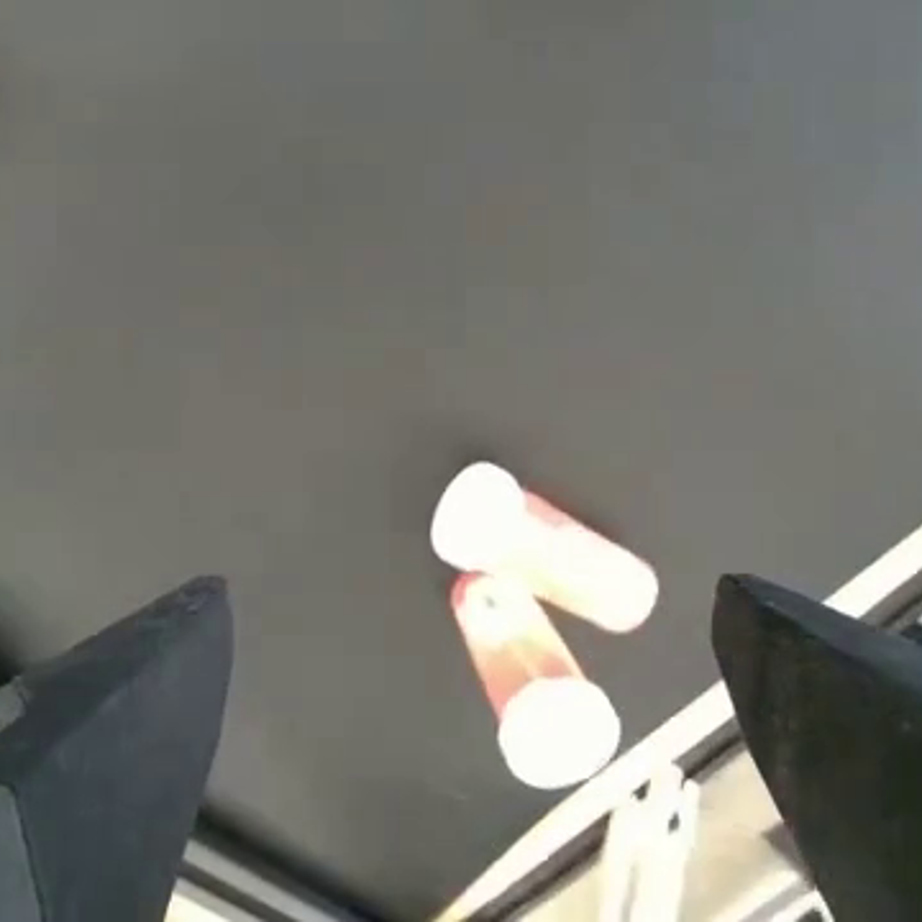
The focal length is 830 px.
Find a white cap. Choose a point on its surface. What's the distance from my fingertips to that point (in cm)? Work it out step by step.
Where the fingertips would meet: pixel (467, 613), depth ≈ 11.0 cm
White cap: pixel (557, 726), depth ≈ 19.0 cm
Ahead = object depth − fingertip depth = 19.0 − 11.0 = 8.0 cm
Right of the fingertips ≈ 2.8 cm
Down from the fingertips ≈ 4.0 cm
Distance = √(ahead² + right² + down²) = √(8.0² + 2.8² + 4.0²) = 9.4 cm
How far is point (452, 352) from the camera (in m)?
0.21
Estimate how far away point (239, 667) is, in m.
0.24
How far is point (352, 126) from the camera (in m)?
0.18
